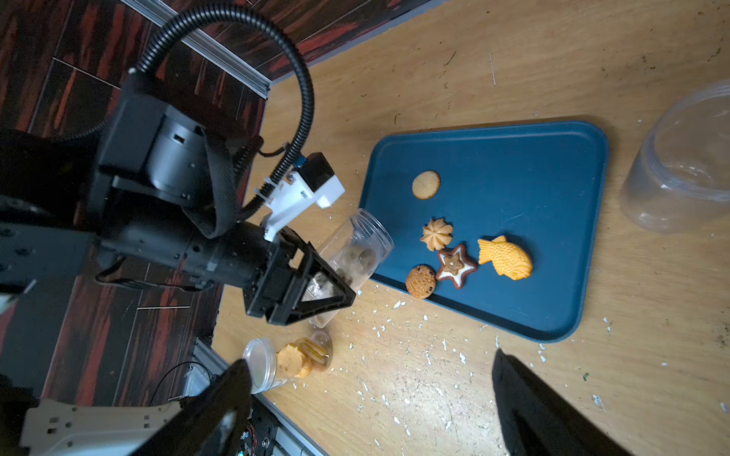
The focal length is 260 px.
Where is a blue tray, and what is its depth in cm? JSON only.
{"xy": [513, 178], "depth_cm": 30.6}
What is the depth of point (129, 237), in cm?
18.1
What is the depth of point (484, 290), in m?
0.30
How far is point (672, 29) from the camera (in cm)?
24.8
